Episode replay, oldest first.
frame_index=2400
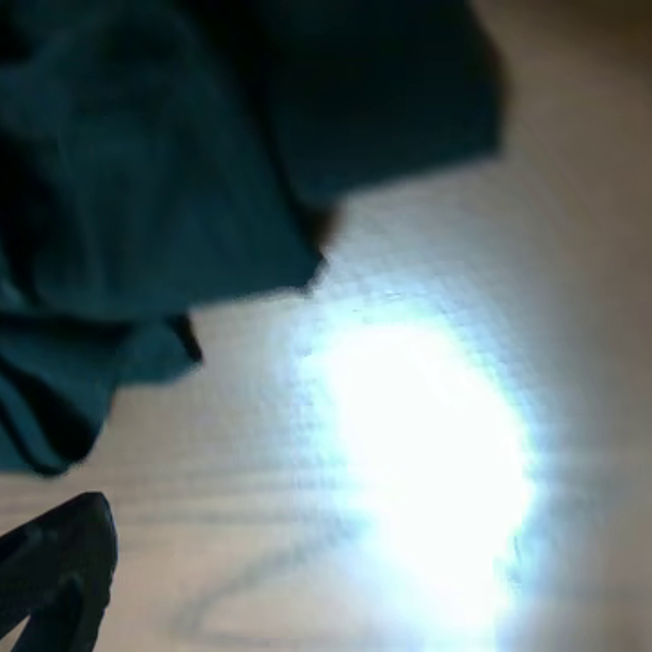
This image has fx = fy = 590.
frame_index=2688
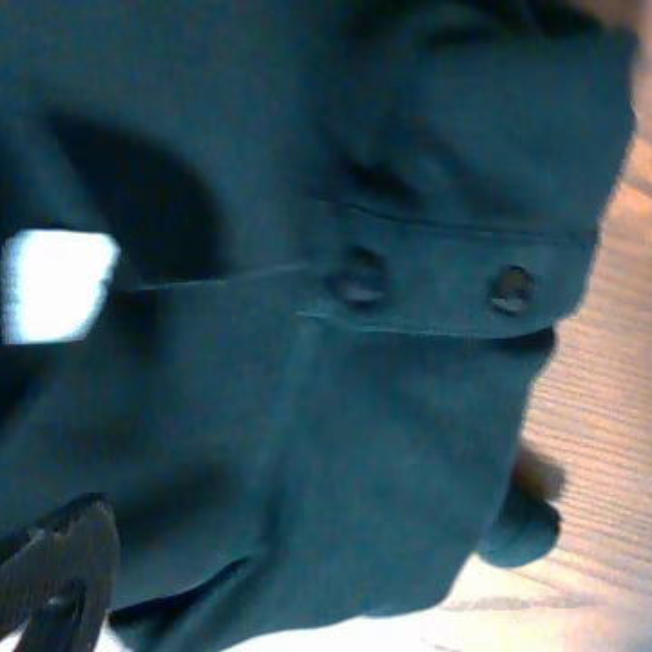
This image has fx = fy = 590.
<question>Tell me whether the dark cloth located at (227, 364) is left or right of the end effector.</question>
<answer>left</answer>
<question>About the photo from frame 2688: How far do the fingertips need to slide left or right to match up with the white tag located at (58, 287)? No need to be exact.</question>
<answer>left 12 centimetres</answer>
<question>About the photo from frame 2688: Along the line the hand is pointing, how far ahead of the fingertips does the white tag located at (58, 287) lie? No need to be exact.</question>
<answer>12 centimetres</answer>
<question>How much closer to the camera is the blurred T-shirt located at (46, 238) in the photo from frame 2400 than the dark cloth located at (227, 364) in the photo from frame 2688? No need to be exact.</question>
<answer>5 centimetres</answer>
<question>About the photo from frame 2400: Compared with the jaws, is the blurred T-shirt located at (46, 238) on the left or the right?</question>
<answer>left</answer>
